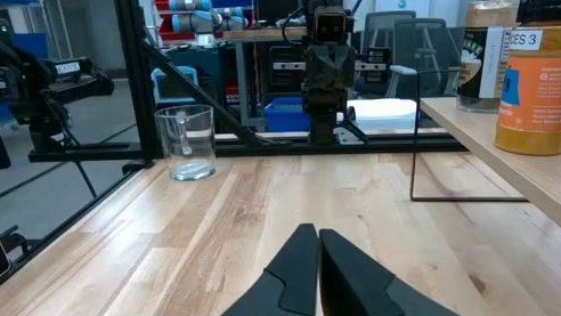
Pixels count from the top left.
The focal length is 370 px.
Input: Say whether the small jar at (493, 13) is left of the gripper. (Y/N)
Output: N
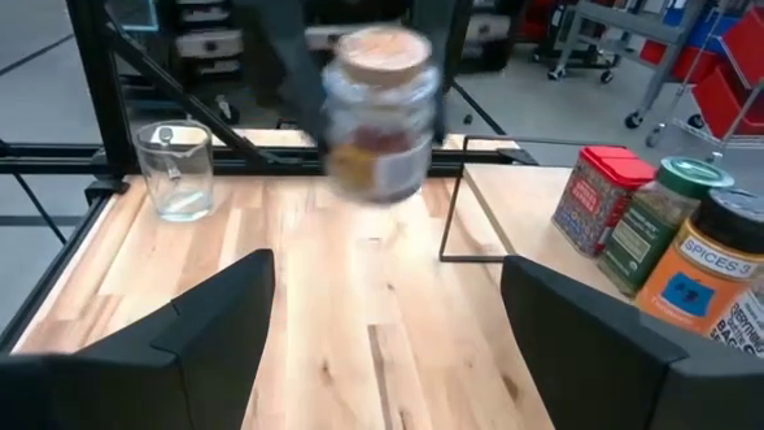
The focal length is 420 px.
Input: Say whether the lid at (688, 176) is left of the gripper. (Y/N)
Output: N
